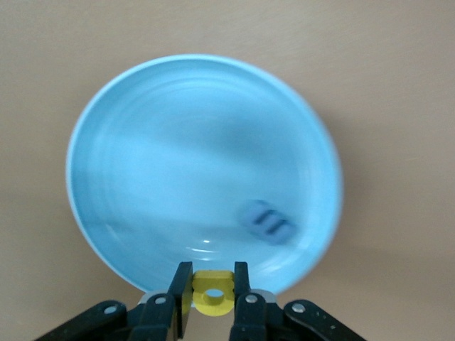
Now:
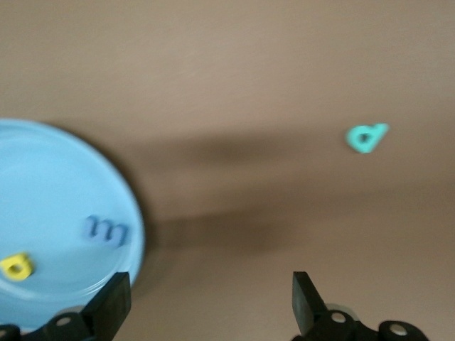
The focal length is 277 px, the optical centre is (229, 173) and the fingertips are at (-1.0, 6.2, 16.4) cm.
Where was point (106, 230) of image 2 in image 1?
[273, 223]
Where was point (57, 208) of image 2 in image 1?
[229, 178]
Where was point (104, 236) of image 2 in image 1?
[267, 228]
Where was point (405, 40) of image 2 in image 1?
out of view
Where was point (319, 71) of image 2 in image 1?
out of view
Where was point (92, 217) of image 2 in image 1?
[263, 202]
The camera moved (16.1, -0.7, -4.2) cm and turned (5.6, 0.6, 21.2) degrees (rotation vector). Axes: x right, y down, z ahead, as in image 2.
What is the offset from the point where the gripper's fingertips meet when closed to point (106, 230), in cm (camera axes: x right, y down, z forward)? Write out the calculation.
Same point in image 1: (273, 223)
Lens distortion: small
Without the rotation = (273, 223) rotated by (-5.6, -0.6, -21.2) degrees = (291, 231)
Parallax in x = 291 - 106 = 185 px
Pixels from centre = 291 - 229 = 62 px
Depth = (focal length · move right - pixels from centre · move ahead) / parallax = (277 · 16.1 - 62 · (-4.2)) / 185 = (4459.7 - (-260.4)) / 185 = 4720.1 / 185 = 25.5 cm
Right of the camera ≈ -11.5 cm
Down from the camera ≈ 5.3 cm
Offset = (right, down, depth) - fingertips = (-11.5, 5.3, 25.5) - (-1.0, 6.2, 16.4) = (-10.5, -0.9, 9.1) cm
Is that point where the fingertips would close? no
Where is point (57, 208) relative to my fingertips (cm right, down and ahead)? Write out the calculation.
Same point in image 1: (229, 178)
Lens distortion: small
Without the rotation = (229, 178) rotated by (-5.6, -0.6, -21.2) degrees = (233, 205)
Parallax in x = 233 - 57 = 176 px
Pixels from centre = 233 - 229 = 4 px
Depth = (focal length · move right - pixels from centre · move ahead) / parallax = (277 · 16.1 - 4 · (-4.2)) / 176 = (4459.7 - (-16.8)) / 176 = 4476.5 / 176 = 25.4 cm
Right of the camera ≈ -16.0 cm
Down from the camera ≈ 3.3 cm
Offset = (right, down, depth) - fingertips = (-16.0, 3.3, 25.4) - (-1.0, 6.2, 16.4) = (-15.0, -2.9, 9.0) cm
Is that point where the fingertips would close? no
